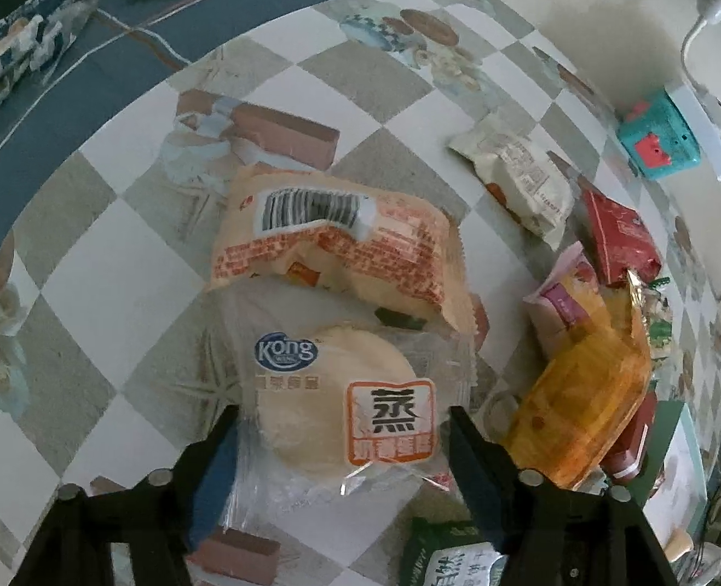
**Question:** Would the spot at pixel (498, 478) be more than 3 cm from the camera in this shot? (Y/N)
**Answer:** Y.

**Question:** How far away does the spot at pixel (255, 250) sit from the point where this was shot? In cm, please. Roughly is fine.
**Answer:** About 11 cm.

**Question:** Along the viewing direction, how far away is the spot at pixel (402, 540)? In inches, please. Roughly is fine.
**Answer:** About 5 in.

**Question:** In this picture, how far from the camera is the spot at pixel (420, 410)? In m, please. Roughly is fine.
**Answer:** About 0.10 m.

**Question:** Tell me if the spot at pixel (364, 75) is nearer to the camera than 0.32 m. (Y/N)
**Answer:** Y.

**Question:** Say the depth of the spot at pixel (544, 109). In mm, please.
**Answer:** About 220 mm.

